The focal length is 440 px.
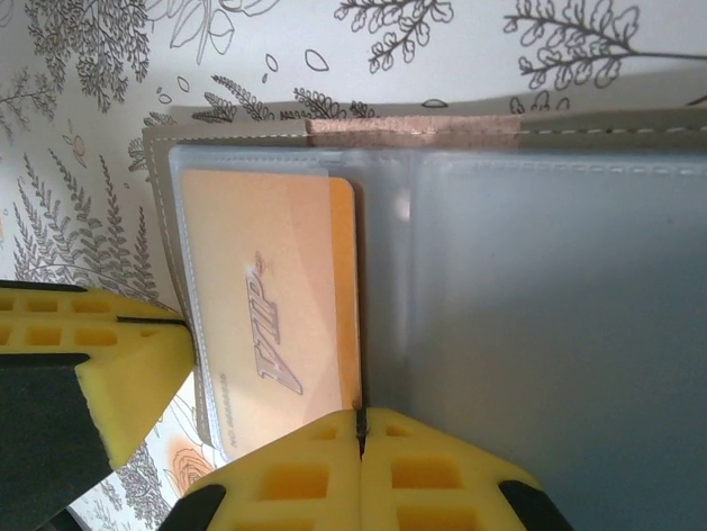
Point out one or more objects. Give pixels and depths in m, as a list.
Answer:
- orange card (273, 309): 0.100 m

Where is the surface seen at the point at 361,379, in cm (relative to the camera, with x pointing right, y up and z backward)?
(0.2, -2.3, -9.0)

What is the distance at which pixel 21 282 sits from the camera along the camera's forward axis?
137 mm

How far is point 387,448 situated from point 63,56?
0.172 m

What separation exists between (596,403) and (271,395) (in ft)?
0.240

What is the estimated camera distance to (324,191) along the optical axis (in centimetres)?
8.2

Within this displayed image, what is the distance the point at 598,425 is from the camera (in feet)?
0.208

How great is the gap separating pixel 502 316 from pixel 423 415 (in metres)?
0.028

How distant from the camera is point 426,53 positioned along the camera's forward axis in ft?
0.254

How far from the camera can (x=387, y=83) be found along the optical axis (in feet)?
0.273

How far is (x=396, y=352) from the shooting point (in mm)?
84

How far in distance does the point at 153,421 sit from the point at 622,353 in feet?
0.399

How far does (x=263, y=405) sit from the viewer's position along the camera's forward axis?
0.369ft

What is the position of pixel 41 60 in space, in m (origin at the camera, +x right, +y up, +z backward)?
(-0.119, 0.078, -0.166)

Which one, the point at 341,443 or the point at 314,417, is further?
the point at 314,417

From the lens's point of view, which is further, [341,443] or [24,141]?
[24,141]

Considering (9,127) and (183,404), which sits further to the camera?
(9,127)

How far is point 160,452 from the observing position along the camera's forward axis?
0.187 metres
